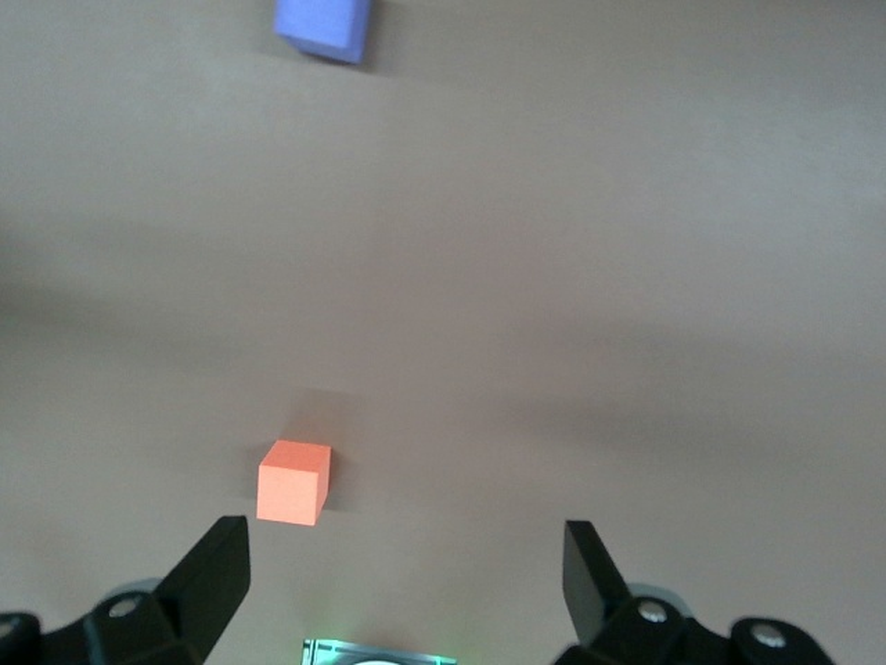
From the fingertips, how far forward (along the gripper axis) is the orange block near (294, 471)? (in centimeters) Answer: 36
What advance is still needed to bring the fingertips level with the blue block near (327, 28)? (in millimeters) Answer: 295
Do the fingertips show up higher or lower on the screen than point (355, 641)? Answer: higher
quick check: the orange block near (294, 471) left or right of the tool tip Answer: left
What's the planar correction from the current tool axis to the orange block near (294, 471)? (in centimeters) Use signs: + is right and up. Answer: -14, -12
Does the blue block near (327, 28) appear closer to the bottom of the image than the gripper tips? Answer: no
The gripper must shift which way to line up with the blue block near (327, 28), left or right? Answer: left
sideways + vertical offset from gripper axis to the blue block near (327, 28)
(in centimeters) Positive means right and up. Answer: -8, 27
